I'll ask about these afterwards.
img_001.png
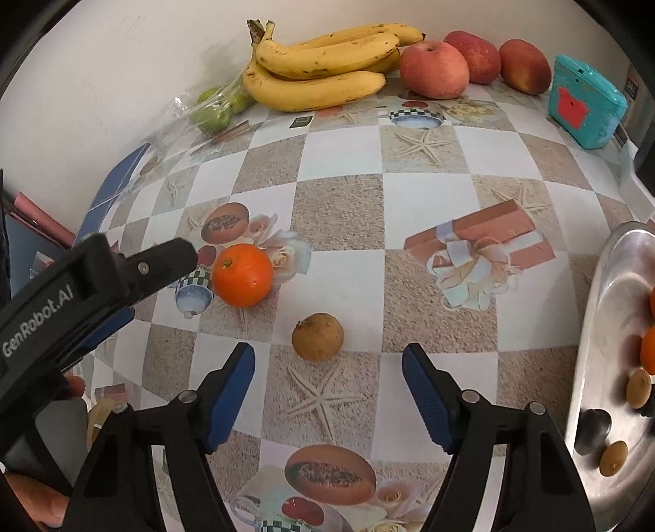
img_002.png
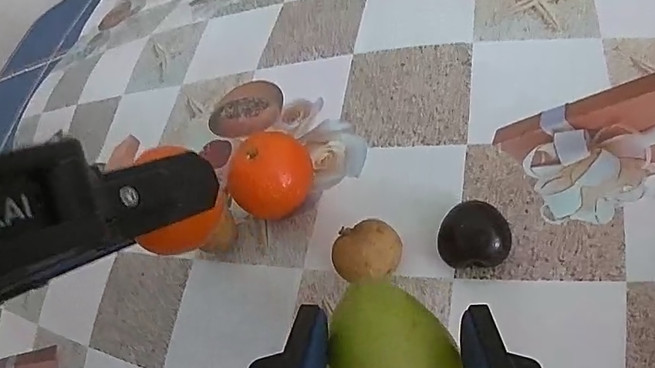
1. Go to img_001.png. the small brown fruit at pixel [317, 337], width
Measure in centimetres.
Roughly 2.7 cm.
